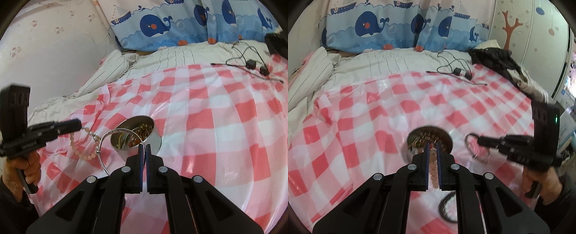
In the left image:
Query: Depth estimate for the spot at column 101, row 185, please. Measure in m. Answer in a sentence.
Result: From the lens, the spot at column 101, row 185 is about 0.06 m away.
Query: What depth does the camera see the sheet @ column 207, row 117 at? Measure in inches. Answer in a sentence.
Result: Looking through the camera, the sheet @ column 207, row 117 is about 8 in away.
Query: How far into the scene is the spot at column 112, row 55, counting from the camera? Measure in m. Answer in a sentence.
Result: Measured from the camera, the spot at column 112, row 55 is 0.73 m away.
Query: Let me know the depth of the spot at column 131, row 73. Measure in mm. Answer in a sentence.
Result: From the lens, the spot at column 131, row 73 is about 720 mm away.
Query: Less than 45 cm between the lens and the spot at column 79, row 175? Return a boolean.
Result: True
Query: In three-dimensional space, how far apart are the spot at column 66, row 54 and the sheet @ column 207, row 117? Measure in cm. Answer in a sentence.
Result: The segment joining the spot at column 66, row 54 and the sheet @ column 207, row 117 has a length of 119 cm.
